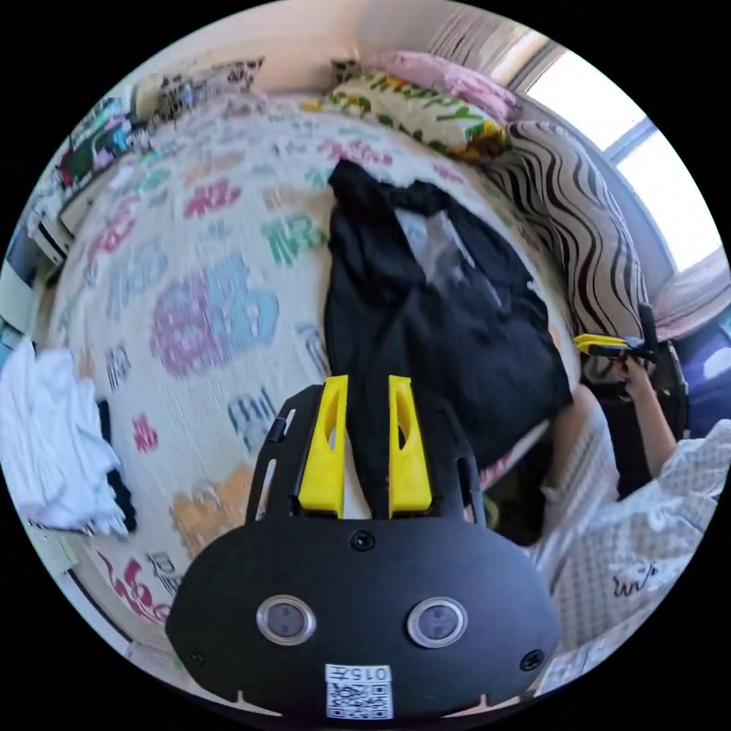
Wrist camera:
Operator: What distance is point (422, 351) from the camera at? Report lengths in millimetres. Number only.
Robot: 274
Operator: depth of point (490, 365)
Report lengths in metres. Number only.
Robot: 0.304
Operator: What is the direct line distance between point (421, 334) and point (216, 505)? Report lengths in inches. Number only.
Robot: 13.0
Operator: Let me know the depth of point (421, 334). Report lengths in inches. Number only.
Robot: 11.0
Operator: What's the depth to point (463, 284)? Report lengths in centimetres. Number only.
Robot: 30.1
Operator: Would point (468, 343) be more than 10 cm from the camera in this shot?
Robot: Yes
